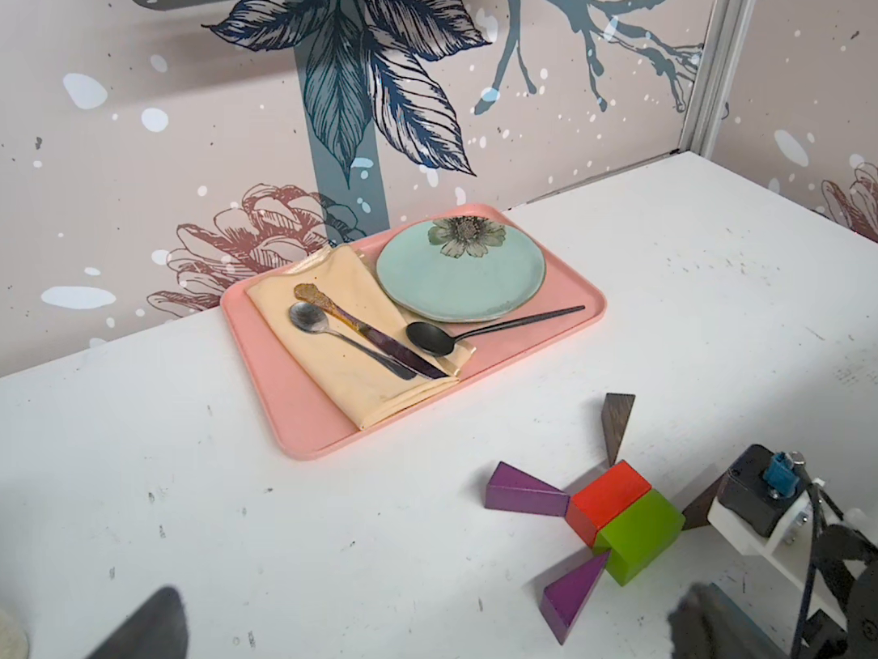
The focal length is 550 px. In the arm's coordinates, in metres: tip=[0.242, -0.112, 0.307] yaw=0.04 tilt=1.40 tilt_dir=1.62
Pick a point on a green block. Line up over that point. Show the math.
Green block: pixel (649, 523)
Going straight down, the gripper lands: below the image
Error right in the image ≈ 0.153 m
Error up in the image ≈ 0.180 m
Image right, in the arm's axes = (cos(yaw), sin(yaw)) = (cos(0.04), sin(0.04)) = (0.999, 0.040)
Image up, in the arm's axes = (-sin(yaw), cos(yaw)) = (-0.040, 0.999)
Move = error right · image right + error up · image up = 0.153 · (0.999, 0.040) + 0.180 · (-0.040, 0.999) = (0.146, 0.186) m
New position = tip + move = (0.242, -0.112) + (0.146, 0.186) = (0.388, 0.074) m
Distance to move = √(0.146² + 0.186²) = 0.236 m
Lined up already (within 0.02 m)? 0.236 ≥ 0.02, so no
